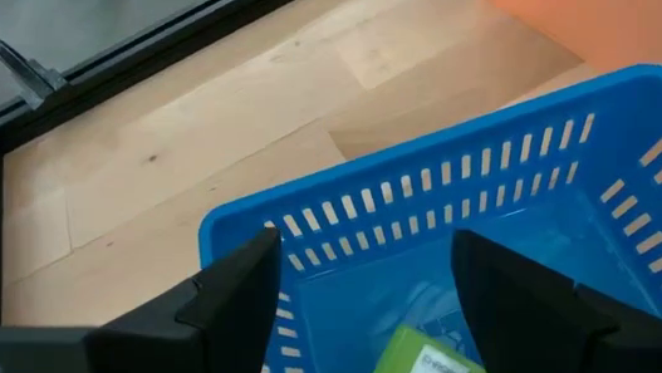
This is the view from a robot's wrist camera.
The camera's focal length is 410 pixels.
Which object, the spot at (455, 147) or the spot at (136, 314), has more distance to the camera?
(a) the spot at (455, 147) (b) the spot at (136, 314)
a
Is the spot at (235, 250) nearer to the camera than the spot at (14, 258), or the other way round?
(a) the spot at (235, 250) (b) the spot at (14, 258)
a
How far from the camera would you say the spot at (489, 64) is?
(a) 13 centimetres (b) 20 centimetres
b
